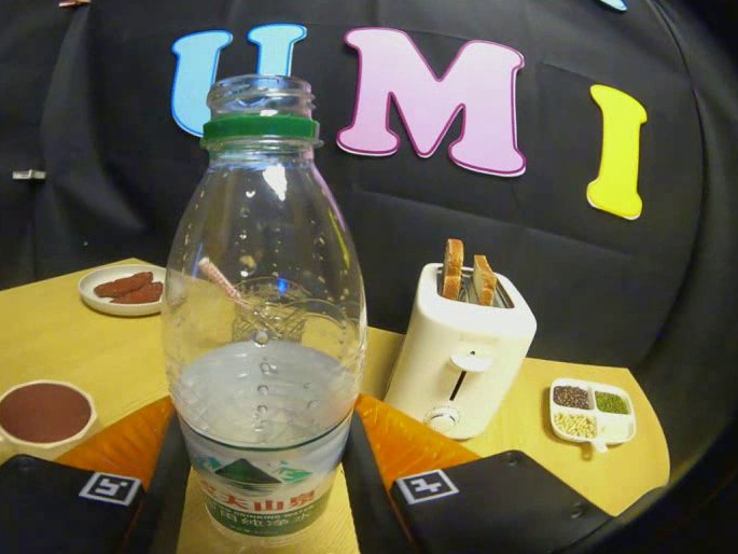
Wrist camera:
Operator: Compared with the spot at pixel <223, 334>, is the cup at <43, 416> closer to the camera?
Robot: no
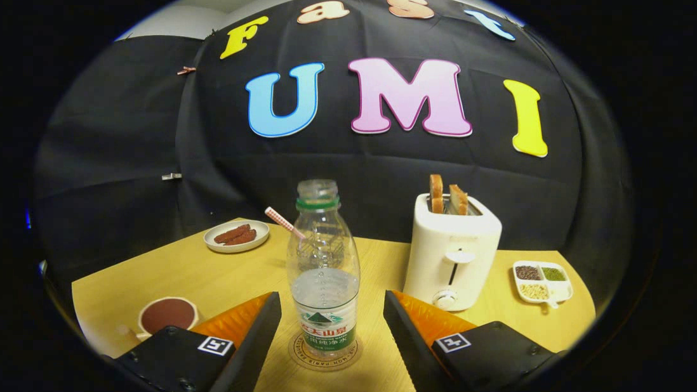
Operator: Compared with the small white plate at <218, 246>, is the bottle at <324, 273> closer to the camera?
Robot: yes
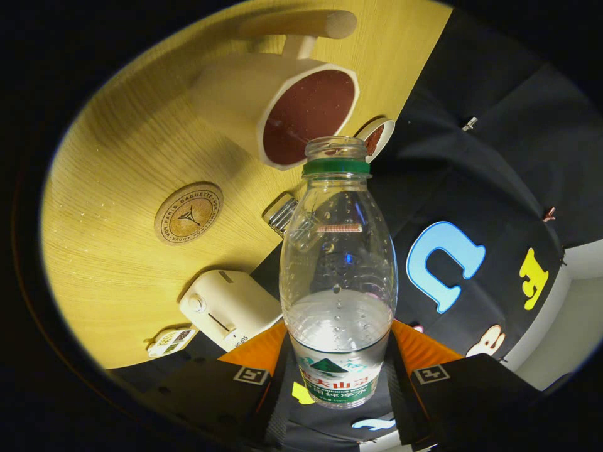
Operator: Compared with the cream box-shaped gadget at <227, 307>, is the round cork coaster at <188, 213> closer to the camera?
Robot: yes
